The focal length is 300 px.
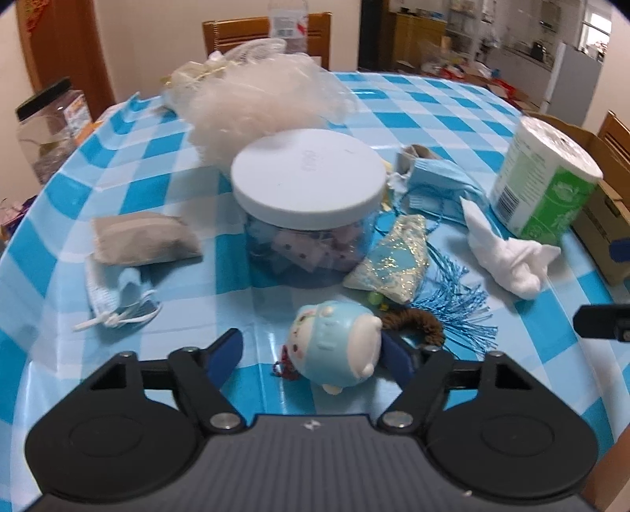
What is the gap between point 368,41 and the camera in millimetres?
2977

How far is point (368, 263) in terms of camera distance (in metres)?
0.191

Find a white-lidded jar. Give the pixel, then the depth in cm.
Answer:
(307, 213), 14.6 cm

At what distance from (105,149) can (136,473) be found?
44.3 centimetres

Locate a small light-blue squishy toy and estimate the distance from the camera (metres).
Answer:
[335,347], 0.120 metres

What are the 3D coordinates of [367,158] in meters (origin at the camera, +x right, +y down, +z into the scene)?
(0.035, -0.067, 0.179)

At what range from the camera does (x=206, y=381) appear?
0.244 feet

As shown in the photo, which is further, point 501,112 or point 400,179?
point 501,112

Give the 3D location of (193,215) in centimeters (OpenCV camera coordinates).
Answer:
(-10.5, -4.3, 24.3)

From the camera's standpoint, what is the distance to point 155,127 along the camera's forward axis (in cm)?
37.0

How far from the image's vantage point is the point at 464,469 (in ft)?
0.128

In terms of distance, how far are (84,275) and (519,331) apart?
1.162 ft

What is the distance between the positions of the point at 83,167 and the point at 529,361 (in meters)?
0.498

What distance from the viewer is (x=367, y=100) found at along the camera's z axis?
421 millimetres

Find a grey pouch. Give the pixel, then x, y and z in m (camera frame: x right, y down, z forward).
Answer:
(142,240), at (-0.118, -0.016, 0.180)

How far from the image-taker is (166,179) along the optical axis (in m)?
0.280

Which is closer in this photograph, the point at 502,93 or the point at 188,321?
the point at 188,321

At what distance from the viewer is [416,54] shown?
9.243 ft

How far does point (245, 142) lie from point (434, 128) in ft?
1.006

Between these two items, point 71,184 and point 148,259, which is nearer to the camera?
point 148,259
